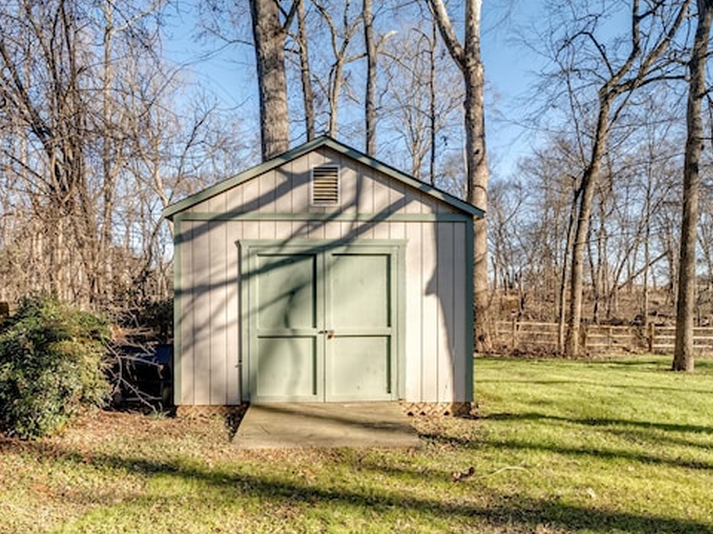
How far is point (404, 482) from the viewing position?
397 cm

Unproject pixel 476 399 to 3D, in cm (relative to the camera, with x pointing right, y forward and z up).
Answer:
(179, 686, -203)

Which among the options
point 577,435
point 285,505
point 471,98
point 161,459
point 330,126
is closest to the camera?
point 285,505

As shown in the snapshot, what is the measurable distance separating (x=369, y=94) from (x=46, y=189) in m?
12.3

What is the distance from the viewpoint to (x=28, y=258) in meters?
5.29

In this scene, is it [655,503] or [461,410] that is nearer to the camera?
[655,503]

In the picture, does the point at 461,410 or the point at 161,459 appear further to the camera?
the point at 461,410

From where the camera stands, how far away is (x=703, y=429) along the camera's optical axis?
5.79 m

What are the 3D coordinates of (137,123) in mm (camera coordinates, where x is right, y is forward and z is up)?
(-4218, 8272, 2739)

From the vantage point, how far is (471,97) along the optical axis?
11.3m

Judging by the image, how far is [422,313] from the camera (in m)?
6.01

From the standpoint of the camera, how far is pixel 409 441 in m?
4.75

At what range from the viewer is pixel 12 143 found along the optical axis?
5.90m

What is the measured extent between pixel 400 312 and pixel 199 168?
735 cm

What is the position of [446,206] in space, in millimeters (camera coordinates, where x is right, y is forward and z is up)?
(1185, 6181, 800)

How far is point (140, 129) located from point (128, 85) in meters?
2.07

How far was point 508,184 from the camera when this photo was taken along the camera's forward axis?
2859cm

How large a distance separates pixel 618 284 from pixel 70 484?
3209cm

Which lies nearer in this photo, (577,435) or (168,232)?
(577,435)

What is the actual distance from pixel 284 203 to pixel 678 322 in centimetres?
961

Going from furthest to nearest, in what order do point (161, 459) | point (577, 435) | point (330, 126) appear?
point (330, 126) > point (577, 435) > point (161, 459)

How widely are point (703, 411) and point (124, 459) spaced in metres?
7.57

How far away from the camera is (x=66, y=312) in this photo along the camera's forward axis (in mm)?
4985
